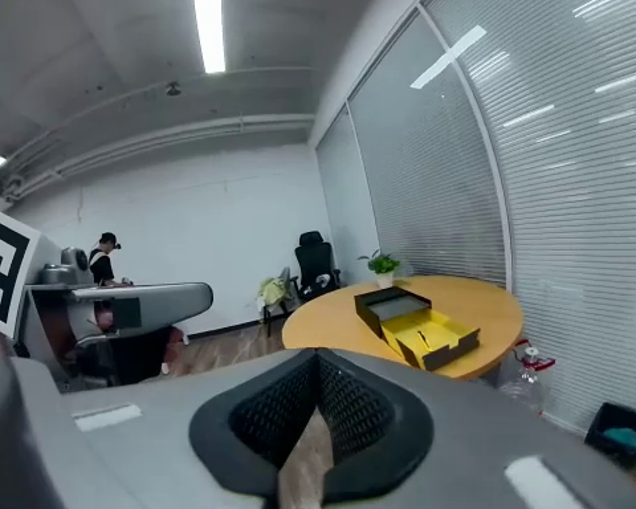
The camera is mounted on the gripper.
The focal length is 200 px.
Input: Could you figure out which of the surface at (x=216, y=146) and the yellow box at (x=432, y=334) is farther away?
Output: The surface at (x=216, y=146) is further away.
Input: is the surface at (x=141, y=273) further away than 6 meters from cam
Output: no
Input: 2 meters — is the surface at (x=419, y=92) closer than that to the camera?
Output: yes
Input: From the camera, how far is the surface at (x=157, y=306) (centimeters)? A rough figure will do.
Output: About 11 centimeters.
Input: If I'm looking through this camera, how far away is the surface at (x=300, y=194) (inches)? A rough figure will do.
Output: 115 inches, roughly.
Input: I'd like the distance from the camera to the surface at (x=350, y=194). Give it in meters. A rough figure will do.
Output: Estimated at 2.12 meters.
